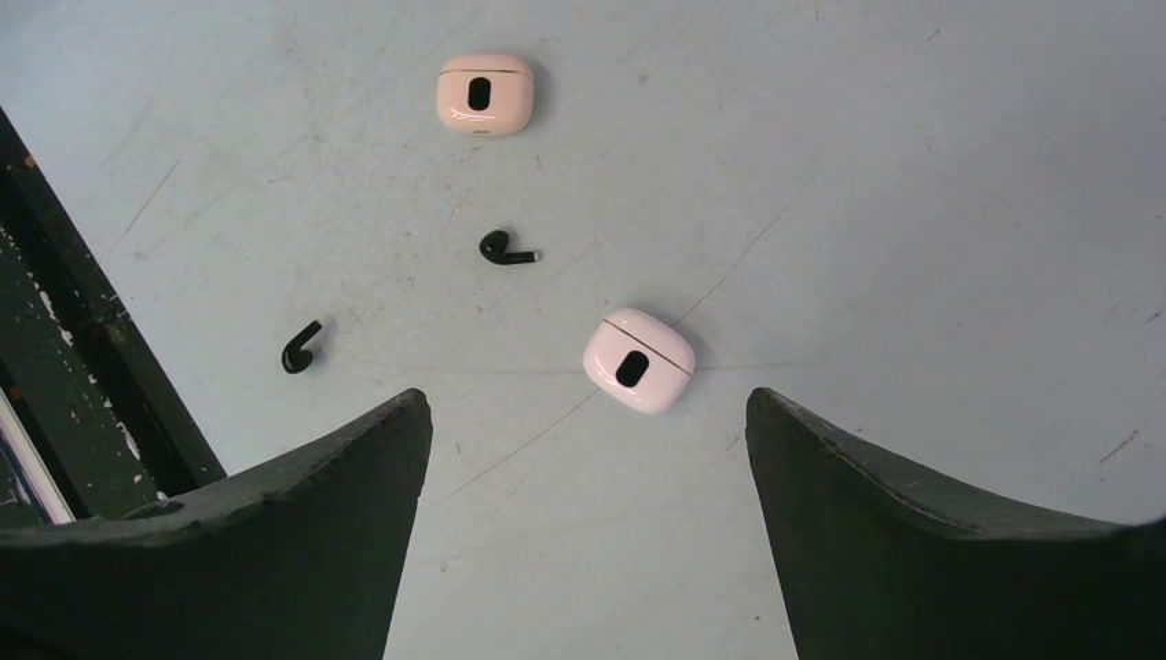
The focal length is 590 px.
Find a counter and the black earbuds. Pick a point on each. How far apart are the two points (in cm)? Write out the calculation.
Counter: at (895, 208), depth ≈ 32.0 cm
Black earbuds: at (508, 250), depth ≈ 33.1 cm
Difference in the image plane ≈ 21.3 cm
Depth difference = 33.1 − 32.0 = 1.1 cm
Total distance = √(difference in the image plane² + depth difference²) = √(21.3² + 1.1²) = 21.3 cm
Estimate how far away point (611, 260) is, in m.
0.326
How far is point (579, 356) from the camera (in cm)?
32.0
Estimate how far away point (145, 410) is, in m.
0.336
